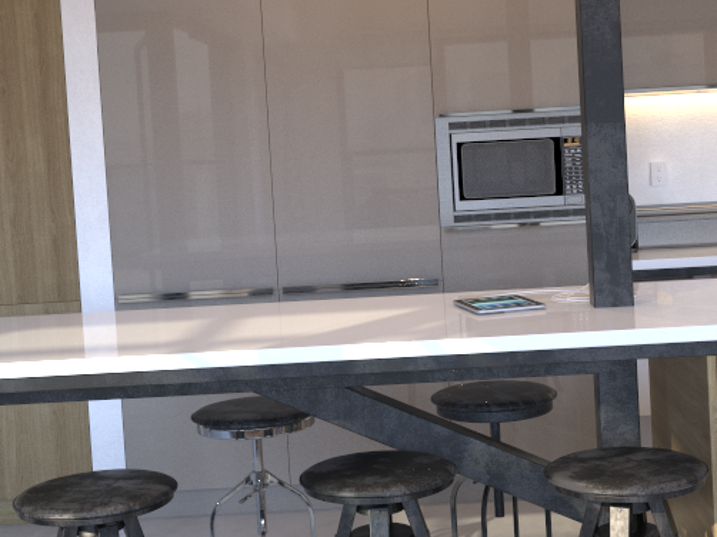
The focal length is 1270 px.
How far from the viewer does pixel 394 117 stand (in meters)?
4.56

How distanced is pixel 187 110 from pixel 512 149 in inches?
46.6

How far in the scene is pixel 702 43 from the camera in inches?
184

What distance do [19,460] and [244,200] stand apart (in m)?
1.27

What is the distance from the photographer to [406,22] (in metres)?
4.52

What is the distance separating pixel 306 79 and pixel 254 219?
1.78 feet

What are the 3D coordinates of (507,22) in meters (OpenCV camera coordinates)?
(0.54, -0.89, 4.50)

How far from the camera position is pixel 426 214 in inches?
181

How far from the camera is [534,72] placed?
14.8 ft

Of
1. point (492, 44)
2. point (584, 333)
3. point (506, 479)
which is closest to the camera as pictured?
point (584, 333)

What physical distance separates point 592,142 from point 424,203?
1487 millimetres

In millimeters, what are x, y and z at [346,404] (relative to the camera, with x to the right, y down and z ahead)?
(-29, 345, 3248)

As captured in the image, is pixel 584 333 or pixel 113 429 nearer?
pixel 584 333

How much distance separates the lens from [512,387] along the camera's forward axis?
3.60m

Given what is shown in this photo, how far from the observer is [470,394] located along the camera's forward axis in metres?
3.54

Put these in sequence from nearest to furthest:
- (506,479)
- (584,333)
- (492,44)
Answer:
(584,333), (506,479), (492,44)

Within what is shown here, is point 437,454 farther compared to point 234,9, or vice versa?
point 234,9

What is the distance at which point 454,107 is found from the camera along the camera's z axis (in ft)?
14.9

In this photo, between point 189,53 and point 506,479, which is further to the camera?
point 189,53

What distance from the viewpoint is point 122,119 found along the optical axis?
4.61 m

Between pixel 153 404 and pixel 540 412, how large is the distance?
5.80 feet

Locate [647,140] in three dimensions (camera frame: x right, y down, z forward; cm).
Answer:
(118, -52, 511)

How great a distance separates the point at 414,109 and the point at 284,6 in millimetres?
597
